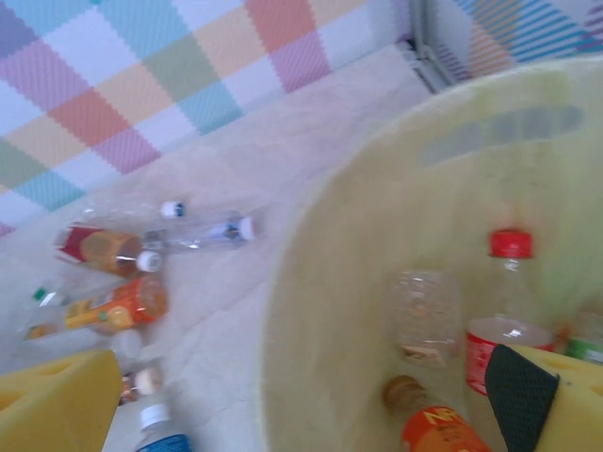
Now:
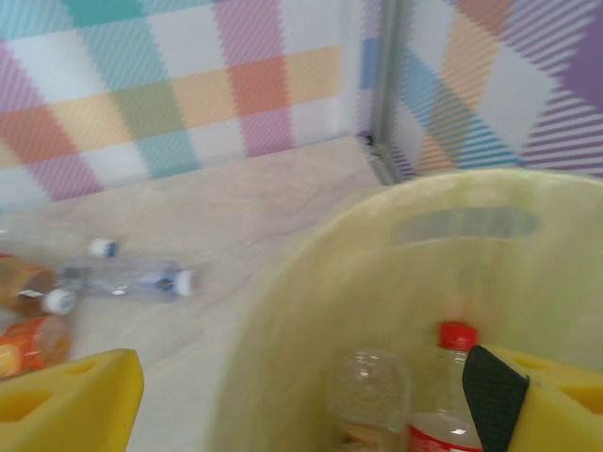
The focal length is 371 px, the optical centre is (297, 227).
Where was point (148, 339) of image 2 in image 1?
[227, 282]
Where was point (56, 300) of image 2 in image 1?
[145, 261]
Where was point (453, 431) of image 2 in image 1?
[508, 334]
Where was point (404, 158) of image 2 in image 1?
[453, 56]
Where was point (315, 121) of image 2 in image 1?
[347, 38]
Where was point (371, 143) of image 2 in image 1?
[413, 47]
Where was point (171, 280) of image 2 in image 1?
[235, 228]
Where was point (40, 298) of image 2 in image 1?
[134, 261]
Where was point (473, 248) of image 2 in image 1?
[510, 154]
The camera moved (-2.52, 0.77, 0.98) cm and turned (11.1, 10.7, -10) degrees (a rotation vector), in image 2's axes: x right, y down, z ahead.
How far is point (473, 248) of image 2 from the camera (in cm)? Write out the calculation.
Match in image 1: (510, 154)
Lens distortion: small
Corrected for the turn = (510, 154) rotated by (-11.1, -10.7, 10) degrees = (427, 258)
Disparity in x = 427 - 473 = -46 px
Pixels from centre = 427 - 297 = 130 px
Depth = (focal length * move right - pixels from centre * move ahead) / disparity = (371 * (-2.52) - 130 * 0.98) / (-46) = (-934.92 - 127.4) / (-46) = -1062.32 / (-46) = 23.1 cm
